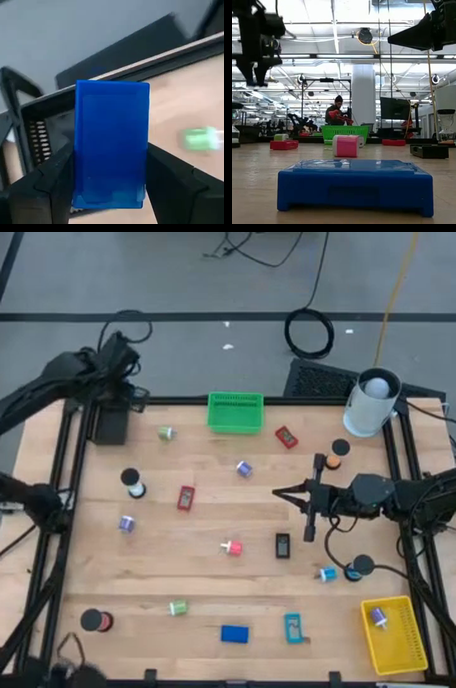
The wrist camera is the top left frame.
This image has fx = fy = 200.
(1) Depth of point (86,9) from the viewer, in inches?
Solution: 49.7 inches
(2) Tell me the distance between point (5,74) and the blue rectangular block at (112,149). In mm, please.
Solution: 256 millimetres
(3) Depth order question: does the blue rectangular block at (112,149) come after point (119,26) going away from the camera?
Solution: No
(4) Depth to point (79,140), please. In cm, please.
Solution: 9.3 centimetres
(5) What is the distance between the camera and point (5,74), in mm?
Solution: 283 millimetres
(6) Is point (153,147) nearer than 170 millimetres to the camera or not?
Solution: Yes
